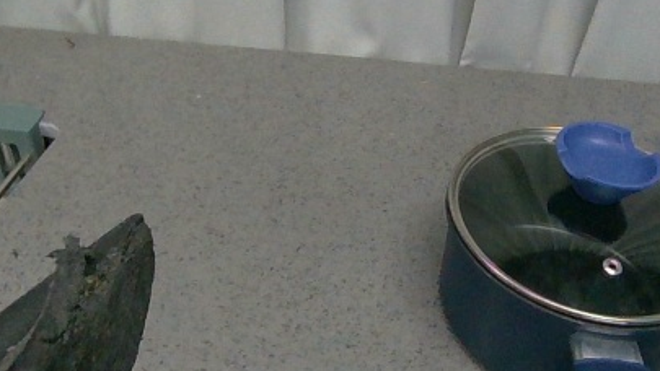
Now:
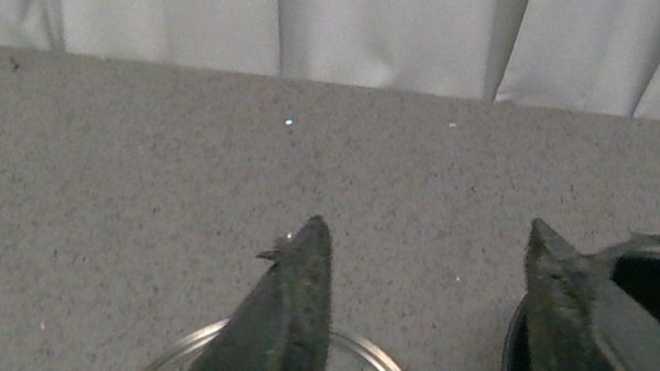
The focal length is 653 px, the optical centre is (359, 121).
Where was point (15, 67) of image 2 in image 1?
[72, 45]
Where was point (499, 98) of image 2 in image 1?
[462, 63]
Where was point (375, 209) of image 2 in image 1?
[363, 137]
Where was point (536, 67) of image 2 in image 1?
[490, 35]
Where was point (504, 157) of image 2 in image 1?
[465, 103]
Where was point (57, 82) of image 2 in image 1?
[107, 55]
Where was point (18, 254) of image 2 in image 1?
[93, 168]
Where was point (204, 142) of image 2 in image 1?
[228, 95]
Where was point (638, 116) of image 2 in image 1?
[574, 75]
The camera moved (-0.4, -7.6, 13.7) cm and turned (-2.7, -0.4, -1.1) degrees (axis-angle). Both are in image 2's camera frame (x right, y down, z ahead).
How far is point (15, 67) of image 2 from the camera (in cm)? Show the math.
Match in image 1: (72, 45)
Lens distortion: small
With the camera's turn undone = (72, 45) rotated by (2.7, 0.4, 1.1) degrees = (77, 8)
Parallax in x = 77 - 15 = 62 px
Pixels from centre = 77 - 359 = -282 px
Depth = (focal length * move right - pixels from centre * move ahead) / parallax = (653 * (-0.4) - (-282) * 13.7) / 62 = (-261.2 - (-3863.4)) / 62 = 3602.2 / 62 = 58.1 cm
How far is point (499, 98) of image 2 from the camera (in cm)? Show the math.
Match in image 1: (462, 63)
Lens distortion: small
With the camera's turn undone = (462, 63) rotated by (2.7, 0.4, 1.1) degrees = (469, 34)
Parallax in y = 34 - 98 = -64 px
Pixels from centre = 34 - 121 = -87 px
Depth = (focal length * move down - pixels from centre * move ahead) / parallax = (653 * (-7.6) - (-87) * 13.7) / (-64) = (-4962.8 - (-1191.9)) / (-64) = -3770.9 / (-64) = 58.9 cm
